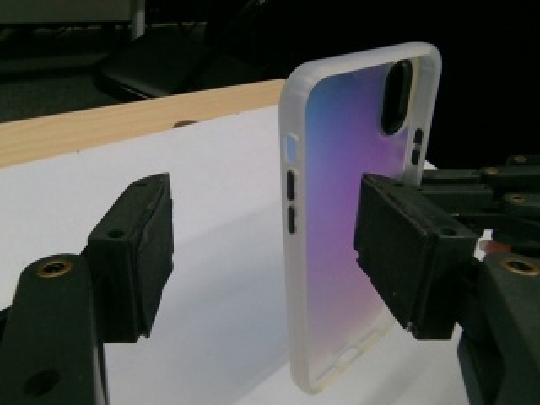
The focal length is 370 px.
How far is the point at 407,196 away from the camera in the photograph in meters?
0.095

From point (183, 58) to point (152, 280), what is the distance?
41.32 inches

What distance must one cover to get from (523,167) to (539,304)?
0.391 feet

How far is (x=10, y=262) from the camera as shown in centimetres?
24.8

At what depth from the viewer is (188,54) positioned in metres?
1.042

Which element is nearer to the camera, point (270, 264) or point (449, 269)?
point (449, 269)

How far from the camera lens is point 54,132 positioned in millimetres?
384

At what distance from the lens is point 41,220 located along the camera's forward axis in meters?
0.280

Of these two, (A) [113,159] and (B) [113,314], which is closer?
(B) [113,314]

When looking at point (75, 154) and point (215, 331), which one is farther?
point (75, 154)

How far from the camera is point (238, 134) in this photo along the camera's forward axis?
0.437m

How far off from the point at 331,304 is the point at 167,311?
14.0 cm

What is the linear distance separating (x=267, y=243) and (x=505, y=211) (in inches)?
8.24

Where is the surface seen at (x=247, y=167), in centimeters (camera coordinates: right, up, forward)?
(-2.5, 3.7, 39.5)

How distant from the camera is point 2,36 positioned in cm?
164.7

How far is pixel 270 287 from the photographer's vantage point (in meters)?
0.295

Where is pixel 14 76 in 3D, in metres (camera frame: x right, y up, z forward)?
(-1.079, 0.532, 1.456)

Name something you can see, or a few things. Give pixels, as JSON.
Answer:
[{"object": "case", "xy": [345, 223]}]
